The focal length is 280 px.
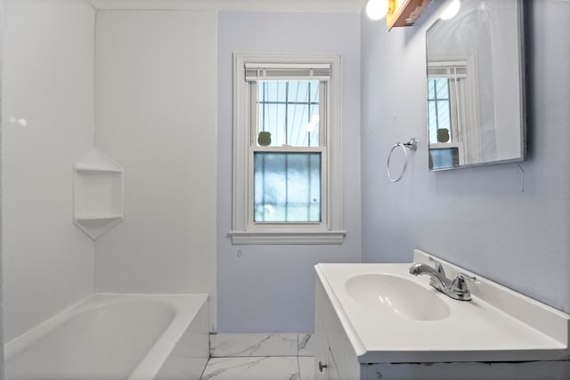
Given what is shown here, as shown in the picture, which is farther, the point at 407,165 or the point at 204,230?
the point at 204,230

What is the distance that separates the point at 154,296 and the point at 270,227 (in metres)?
0.89

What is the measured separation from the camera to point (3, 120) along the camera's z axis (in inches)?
49.2

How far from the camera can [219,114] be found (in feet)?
6.22

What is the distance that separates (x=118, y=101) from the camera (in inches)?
73.2

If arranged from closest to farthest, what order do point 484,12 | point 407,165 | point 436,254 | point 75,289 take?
1. point 484,12
2. point 436,254
3. point 407,165
4. point 75,289

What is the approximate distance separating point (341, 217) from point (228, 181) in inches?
31.8

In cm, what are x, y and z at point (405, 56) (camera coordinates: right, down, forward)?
(56, -62, 131)

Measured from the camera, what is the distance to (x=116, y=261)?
1.87 meters

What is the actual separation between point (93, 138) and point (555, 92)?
2246 millimetres

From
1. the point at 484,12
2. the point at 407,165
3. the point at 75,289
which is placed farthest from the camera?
the point at 75,289

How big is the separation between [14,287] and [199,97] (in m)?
1.40

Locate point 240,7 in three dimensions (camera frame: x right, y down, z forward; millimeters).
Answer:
(-294, -1218, 1868)

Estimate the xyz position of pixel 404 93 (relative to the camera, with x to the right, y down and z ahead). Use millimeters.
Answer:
(565, -454, 1320)

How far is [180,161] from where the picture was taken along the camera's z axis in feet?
6.18

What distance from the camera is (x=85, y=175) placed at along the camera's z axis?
1.79 m

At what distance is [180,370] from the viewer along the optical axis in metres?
1.30

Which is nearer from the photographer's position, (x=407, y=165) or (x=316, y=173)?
(x=407, y=165)

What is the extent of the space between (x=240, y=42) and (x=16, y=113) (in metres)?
1.29

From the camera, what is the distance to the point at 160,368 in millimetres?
1104

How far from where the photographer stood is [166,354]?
1.19 m

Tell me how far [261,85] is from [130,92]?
34.3 inches
